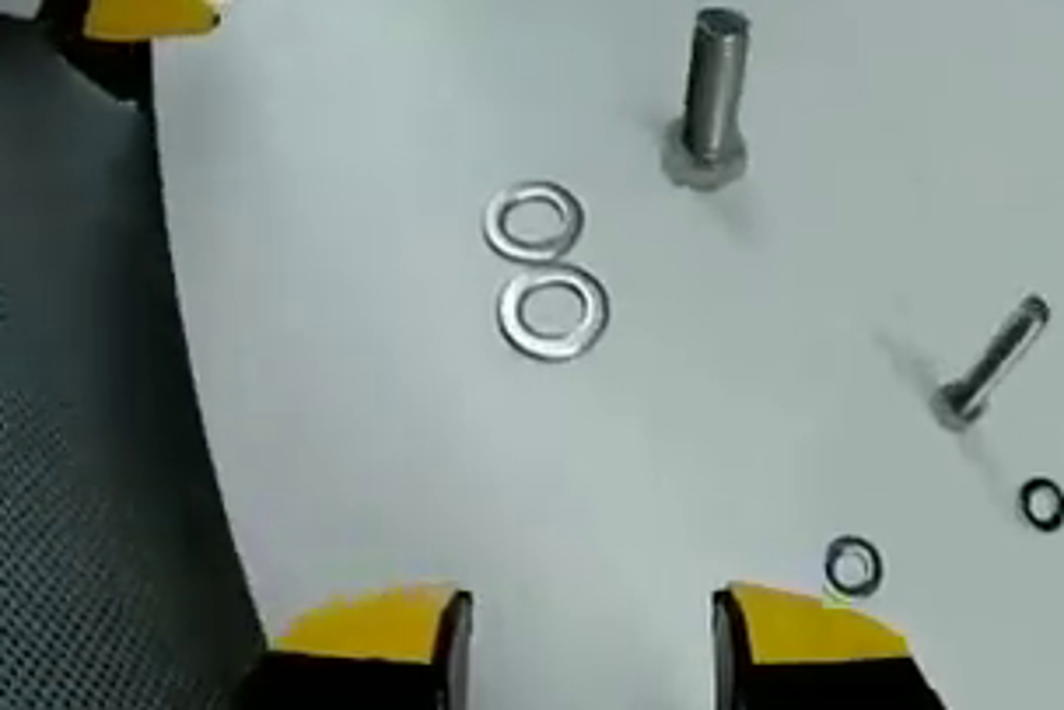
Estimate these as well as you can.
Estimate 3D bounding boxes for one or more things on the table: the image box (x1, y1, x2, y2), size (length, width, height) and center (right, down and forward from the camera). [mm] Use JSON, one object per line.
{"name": "large metal bolt", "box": [931, 294, 1050, 430], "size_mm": [11, 10, 57], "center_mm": [131, 7, 185]}
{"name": "large metal bolt", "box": [665, 7, 749, 189], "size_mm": [26, 17, 67], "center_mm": [60, -82, 235]}

